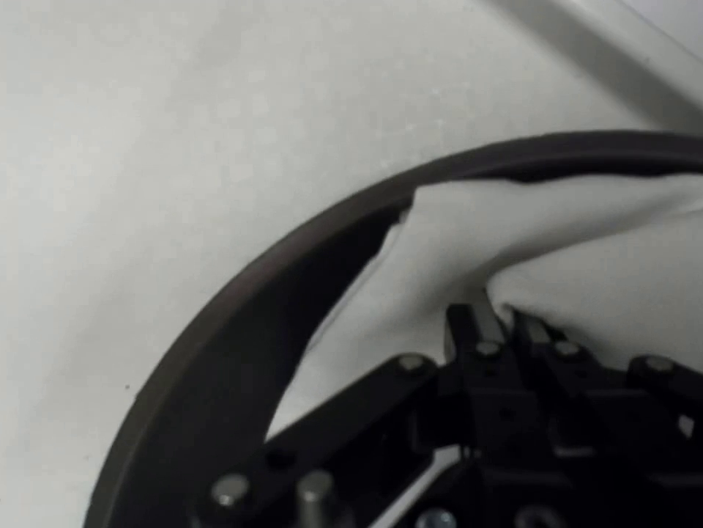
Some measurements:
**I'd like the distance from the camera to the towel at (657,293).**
Depth: 14.6cm.

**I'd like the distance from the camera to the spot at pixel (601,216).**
Depth: 15.4cm.

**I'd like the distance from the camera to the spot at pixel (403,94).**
Depth: 20.1cm.

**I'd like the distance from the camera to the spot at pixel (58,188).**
Depth: 21.1cm.

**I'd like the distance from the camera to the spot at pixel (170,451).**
Depth: 17.8cm.

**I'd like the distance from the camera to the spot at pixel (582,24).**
Depth: 18.6cm.

